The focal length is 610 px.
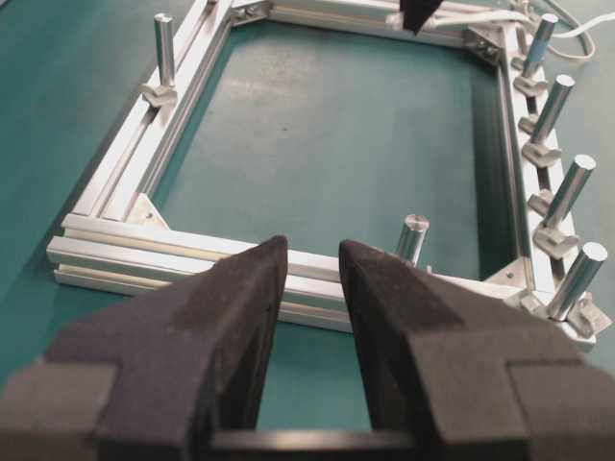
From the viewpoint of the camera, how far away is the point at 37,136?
45.2 cm

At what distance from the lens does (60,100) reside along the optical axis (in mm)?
484

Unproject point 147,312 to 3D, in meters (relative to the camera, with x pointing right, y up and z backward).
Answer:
(-0.022, -0.013, -0.089)

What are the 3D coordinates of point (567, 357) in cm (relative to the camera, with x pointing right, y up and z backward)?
(3.3, -1.6, -7.4)

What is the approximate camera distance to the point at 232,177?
0.436 meters

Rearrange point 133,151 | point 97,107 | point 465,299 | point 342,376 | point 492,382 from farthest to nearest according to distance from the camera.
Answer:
point 97,107
point 133,151
point 342,376
point 465,299
point 492,382

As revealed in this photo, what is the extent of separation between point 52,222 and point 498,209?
303 millimetres

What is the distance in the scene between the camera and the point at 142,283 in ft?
1.159

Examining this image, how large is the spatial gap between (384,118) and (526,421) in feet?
1.468

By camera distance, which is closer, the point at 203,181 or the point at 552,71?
the point at 203,181

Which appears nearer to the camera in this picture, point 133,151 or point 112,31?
point 133,151

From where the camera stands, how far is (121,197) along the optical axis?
0.381 m

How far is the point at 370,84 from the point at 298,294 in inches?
10.14

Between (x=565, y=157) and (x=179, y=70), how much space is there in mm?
312

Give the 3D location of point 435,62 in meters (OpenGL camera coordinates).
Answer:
(0.126, 0.150, -0.561)

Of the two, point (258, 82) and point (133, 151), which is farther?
point (258, 82)

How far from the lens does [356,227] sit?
41.1 cm

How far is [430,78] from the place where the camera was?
542 millimetres

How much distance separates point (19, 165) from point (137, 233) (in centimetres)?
13.5

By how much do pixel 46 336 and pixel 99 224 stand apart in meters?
0.070

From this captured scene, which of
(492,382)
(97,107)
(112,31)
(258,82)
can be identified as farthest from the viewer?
(112,31)

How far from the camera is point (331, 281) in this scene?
1.143ft

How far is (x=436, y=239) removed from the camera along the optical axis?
1.340 ft
